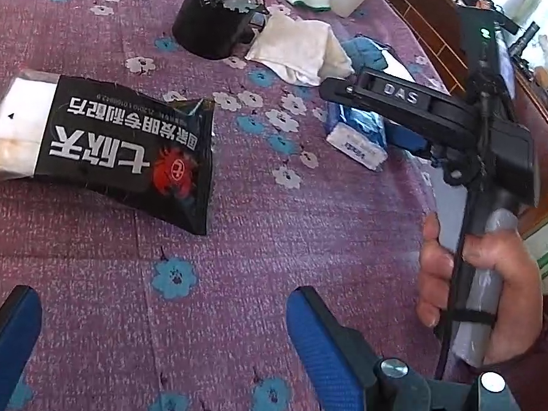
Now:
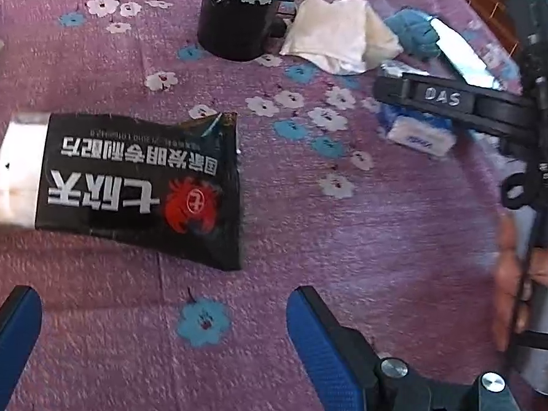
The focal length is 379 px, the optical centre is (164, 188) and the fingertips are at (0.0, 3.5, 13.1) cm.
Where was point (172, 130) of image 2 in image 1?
[165, 106]
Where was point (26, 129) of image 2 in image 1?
[33, 85]
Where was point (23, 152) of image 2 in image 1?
[28, 105]
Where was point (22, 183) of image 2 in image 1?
[24, 134]
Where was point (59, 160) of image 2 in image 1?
[64, 116]
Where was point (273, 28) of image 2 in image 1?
[243, 35]
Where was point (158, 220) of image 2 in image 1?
[146, 181]
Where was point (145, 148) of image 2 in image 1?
[142, 117]
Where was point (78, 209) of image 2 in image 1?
[77, 162]
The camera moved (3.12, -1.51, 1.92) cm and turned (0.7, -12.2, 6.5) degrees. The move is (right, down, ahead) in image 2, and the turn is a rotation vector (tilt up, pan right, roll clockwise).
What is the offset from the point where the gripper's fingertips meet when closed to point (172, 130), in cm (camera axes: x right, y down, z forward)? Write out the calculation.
Same point in image 1: (165, 106)
Lens distortion: small
Without the rotation = (165, 106) rotated by (-0.7, 12.2, -6.5) degrees = (237, 105)
Parallax in x = 237 - 172 = 65 px
Pixels from centre = 237 - 164 = 73 px
Depth = (focal length × move right - pixels from centre × move ahead) / parallax = (379 × 3.12 - 73 × 1.92) / 65 = (1182.48 - 140.16) / 65 = 1042.32 / 65 = 16.0 cm
Right of the camera = (x - centre x) × depth / focal length = (172 - 164) × 16.0 / 379 = 0.3 cm
Down from the camera = (y - centre y) × depth / focal length = (130 - 188) × 16.0 / 379 = -2.4 cm
From the fingertips = (right, down, depth) - fingertips = (0.3, -2.4, 16.0) - (0.0, 3.5, 13.1) = (0.3, -5.9, 2.9) cm
Would closing now pinch that exact spot? no
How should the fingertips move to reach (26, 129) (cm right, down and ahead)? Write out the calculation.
Same point in image 1: (33, 85)
Lens distortion: large, but it has little effect on this depth
Without the rotation = (33, 85) rotated by (-0.7, 12.2, -6.5) degrees = (109, 105)
Parallax in x = 109 - 26 = 83 px
Pixels from centre = 109 - 164 = -55 px
Depth = (focal length × move right - pixels from centre × move ahead) / parallax = (379 × 3.12 - (-55) × 1.92) / 83 = (1182.48 - (-105.6)) / 83 = 1288.08 / 83 = 15.5 cm
Right of the camera ≈ -6.0 cm
Down from the camera ≈ -2.6 cm
From the fingertips = (right, down, depth) - fingertips = (-6.0, -2.6, 15.5) - (0.0, 3.5, 13.1) = (-6.0, -6.1, 2.4) cm
Would closing now pinch that exact spot? no
